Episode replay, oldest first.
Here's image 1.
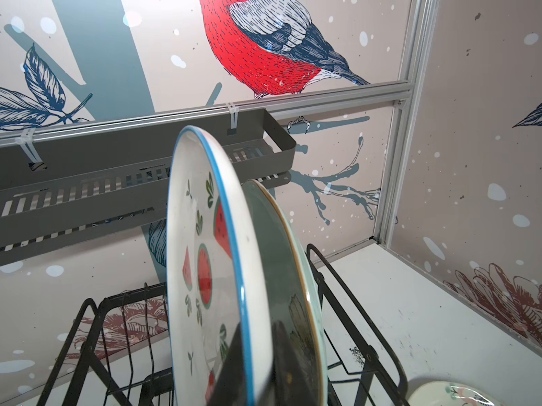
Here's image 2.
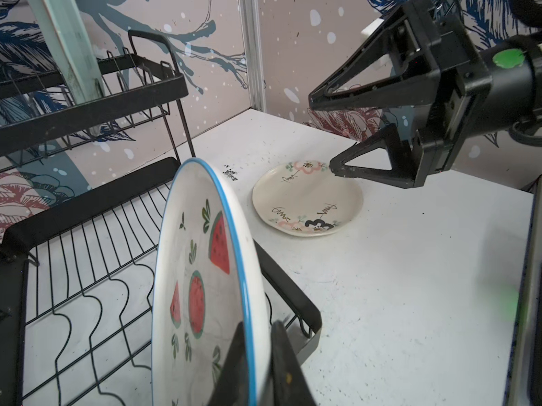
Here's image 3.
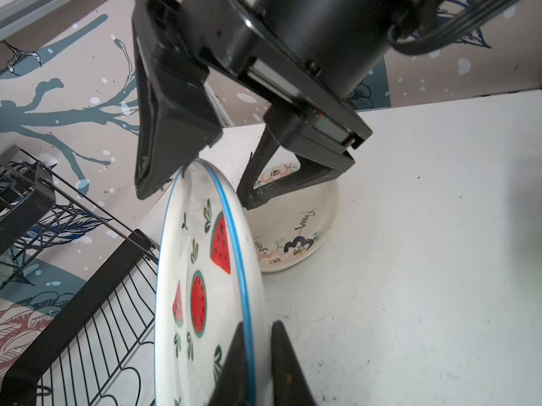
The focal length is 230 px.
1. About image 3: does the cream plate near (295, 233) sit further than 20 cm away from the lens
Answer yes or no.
Yes.
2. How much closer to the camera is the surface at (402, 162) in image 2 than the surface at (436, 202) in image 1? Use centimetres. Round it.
37
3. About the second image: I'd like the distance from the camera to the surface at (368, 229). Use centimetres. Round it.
39
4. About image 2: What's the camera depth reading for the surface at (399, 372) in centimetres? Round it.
25
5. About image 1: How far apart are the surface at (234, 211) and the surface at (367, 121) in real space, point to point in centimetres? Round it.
60
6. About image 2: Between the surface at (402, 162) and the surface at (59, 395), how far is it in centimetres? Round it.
41
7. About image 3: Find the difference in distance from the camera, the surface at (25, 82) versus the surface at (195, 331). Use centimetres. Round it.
27
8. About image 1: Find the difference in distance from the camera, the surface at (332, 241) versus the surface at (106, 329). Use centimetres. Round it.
24
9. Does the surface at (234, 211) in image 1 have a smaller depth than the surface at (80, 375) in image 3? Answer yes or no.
Yes.
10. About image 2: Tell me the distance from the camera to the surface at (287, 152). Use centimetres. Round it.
58
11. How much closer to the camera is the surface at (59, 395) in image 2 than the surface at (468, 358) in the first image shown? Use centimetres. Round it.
22
